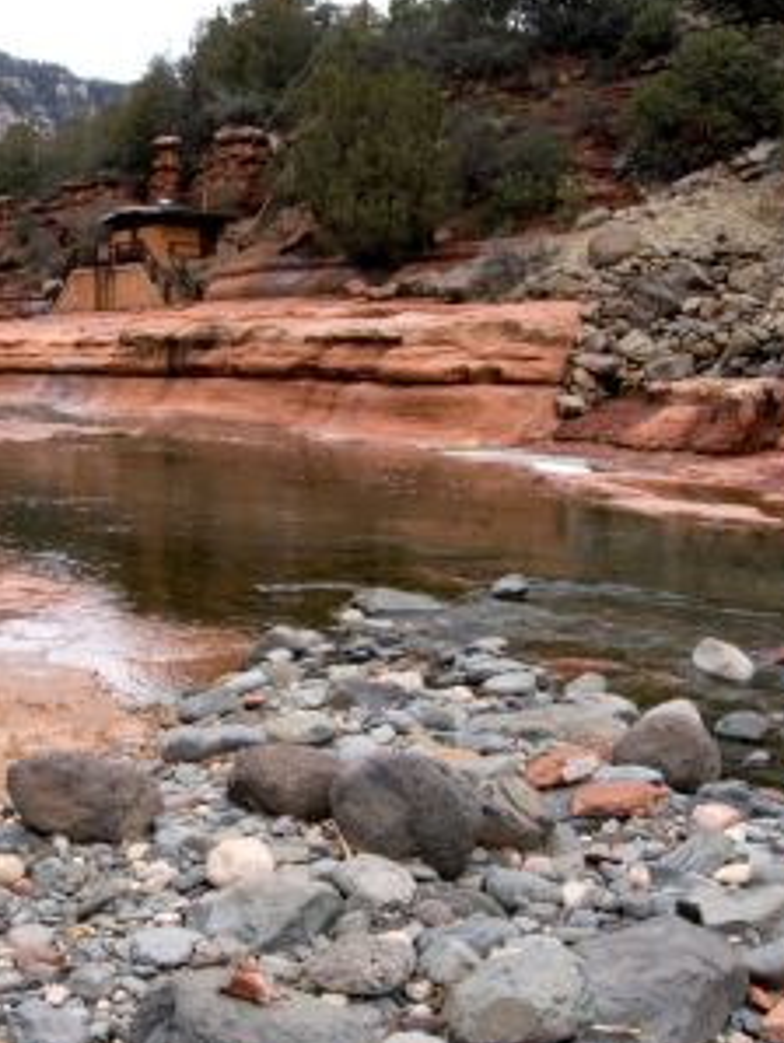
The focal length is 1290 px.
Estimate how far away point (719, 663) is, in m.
6.760
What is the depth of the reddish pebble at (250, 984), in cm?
290.8
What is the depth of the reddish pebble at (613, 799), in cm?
453.5
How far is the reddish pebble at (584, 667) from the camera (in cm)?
684.8
